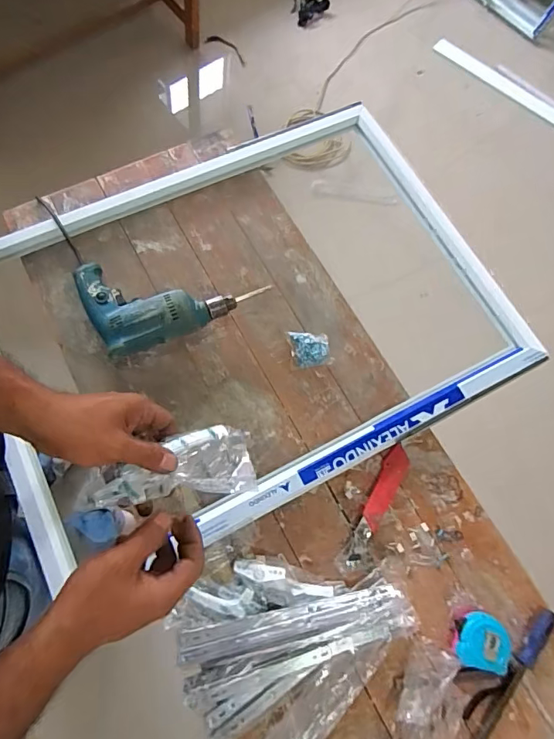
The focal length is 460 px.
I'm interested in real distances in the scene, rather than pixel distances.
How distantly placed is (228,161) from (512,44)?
67.55 inches

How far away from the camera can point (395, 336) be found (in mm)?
1658

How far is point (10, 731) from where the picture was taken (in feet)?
1.07

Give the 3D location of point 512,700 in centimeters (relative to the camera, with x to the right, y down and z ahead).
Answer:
(30.3, 43.2, 69.0)

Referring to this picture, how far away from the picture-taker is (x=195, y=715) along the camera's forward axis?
4.403ft

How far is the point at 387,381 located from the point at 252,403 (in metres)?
0.23

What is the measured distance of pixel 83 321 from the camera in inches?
28.28

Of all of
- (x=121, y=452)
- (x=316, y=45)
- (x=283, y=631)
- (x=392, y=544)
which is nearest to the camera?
(x=121, y=452)

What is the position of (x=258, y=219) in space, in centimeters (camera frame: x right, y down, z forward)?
(-3.8, -27.7, 81.8)

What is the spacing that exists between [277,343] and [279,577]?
345 mm

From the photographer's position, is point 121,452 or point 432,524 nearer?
point 121,452

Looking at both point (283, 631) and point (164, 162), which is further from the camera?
point (164, 162)

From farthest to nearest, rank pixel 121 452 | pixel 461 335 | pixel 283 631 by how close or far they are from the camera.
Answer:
pixel 461 335 → pixel 283 631 → pixel 121 452

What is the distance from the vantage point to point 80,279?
26.98 inches

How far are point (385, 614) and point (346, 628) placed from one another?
55 millimetres

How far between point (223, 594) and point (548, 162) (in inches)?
75.80

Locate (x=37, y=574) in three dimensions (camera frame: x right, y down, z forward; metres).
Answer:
(-0.313, 0.262, 0.583)

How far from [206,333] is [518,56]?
195.1 centimetres

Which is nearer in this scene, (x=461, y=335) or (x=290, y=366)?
(x=290, y=366)

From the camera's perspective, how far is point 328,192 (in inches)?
64.06

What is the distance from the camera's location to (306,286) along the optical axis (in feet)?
2.64

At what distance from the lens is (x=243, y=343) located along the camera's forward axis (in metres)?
0.77

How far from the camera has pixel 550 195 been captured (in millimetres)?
1820
